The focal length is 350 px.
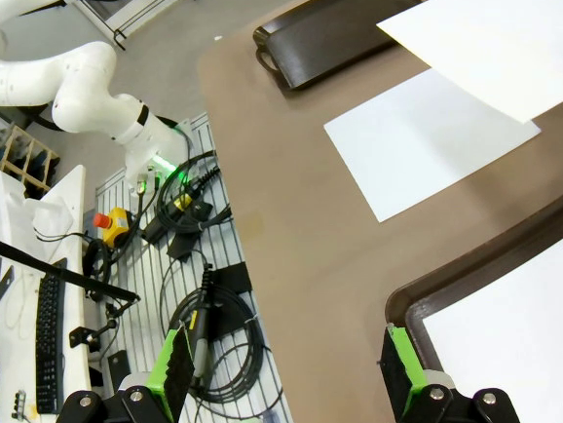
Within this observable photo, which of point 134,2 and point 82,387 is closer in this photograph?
point 82,387

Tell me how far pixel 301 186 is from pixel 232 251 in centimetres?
25.9

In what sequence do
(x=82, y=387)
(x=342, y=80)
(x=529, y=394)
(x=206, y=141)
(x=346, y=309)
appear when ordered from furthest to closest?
(x=206, y=141)
(x=82, y=387)
(x=342, y=80)
(x=346, y=309)
(x=529, y=394)

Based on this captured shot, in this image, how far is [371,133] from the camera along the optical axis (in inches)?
21.63

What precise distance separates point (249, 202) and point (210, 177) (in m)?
0.31

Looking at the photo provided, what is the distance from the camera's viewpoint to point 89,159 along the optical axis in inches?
109.29

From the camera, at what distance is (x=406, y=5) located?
0.65 m

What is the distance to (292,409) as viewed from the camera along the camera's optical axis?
411 millimetres

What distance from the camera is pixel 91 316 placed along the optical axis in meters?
0.83

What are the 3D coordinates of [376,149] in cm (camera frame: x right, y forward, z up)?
(14.8, 53.2, 9.7)

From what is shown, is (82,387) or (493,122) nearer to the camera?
(493,122)

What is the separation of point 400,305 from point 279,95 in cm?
47.4

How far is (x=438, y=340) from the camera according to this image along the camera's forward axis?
371 millimetres

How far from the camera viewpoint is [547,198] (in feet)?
1.25

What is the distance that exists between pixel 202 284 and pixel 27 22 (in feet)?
14.25

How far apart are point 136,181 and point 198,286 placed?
35.0 centimetres

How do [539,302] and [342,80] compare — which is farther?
[342,80]

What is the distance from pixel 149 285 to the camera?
0.80 meters

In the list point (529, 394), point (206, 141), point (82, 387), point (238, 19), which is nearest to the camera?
point (529, 394)

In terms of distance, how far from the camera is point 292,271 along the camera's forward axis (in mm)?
503

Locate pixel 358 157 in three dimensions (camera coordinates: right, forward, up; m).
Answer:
(0.121, 0.540, 0.085)

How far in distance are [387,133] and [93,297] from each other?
2.699 feet

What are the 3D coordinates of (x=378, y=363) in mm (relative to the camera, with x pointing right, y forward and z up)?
(120, 397, -186)
